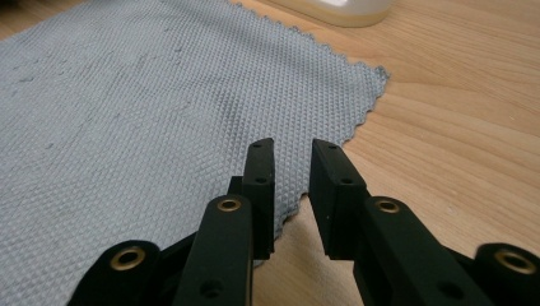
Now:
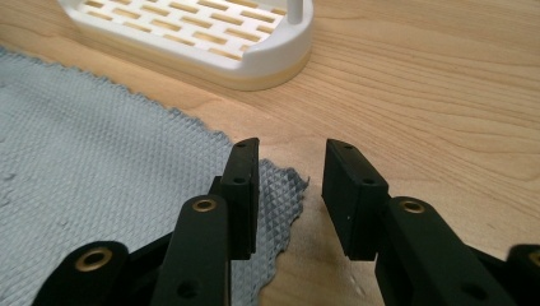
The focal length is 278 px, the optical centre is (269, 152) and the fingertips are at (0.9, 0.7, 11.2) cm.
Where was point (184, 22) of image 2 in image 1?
out of view
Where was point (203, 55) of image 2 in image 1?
out of view
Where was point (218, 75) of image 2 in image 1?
[325, 11]
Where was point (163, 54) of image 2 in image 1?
out of view
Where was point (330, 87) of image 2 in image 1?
[402, 33]
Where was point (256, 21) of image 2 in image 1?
out of view
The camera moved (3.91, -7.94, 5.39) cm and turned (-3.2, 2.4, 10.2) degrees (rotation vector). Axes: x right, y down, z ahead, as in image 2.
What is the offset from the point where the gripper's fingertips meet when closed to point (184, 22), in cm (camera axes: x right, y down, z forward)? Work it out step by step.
In image 1: out of view, so can't triangulate
Estimated depth: about 16.2 cm
Right of the camera = (x - centre x) * depth / focal length = (184 - 269) * 16.2 / 278 = -5.0 cm
Down from the camera = (y - centre y) * depth / focal length = (22 - 152) * 16.2 / 278 = -7.6 cm
From the fingertips = (right, down, depth) - fingertips = (-5.0, -7.6, 16.2) - (0.9, 0.7, 11.2) = (-5.9, -8.3, 5.0) cm
Would closing now pinch that exact spot? no
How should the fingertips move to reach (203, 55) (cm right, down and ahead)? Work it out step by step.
In image 1: out of view, so can't triangulate
Estimated depth: about 14.0 cm
Right of the camera = (x - centre x) * depth / focal length = (203 - 269) * 14.0 / 278 = -3.3 cm
Down from the camera = (y - centre y) * depth / focal length = (55 - 152) * 14.0 / 278 = -4.9 cm
From the fingertips = (right, down, depth) - fingertips = (-3.3, -4.9, 14.0) - (0.9, 0.7, 11.2) = (-4.2, -5.6, 2.8) cm
Would closing now pinch that exact spot? no
